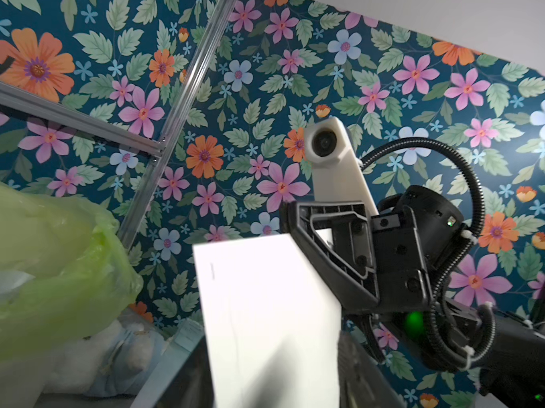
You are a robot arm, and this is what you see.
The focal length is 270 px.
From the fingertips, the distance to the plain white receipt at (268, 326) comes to 8 mm.
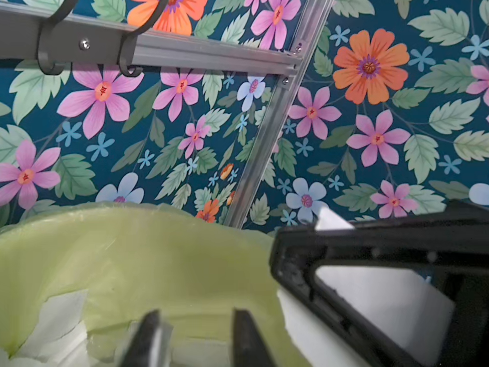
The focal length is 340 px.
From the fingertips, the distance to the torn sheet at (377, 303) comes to 56 mm.
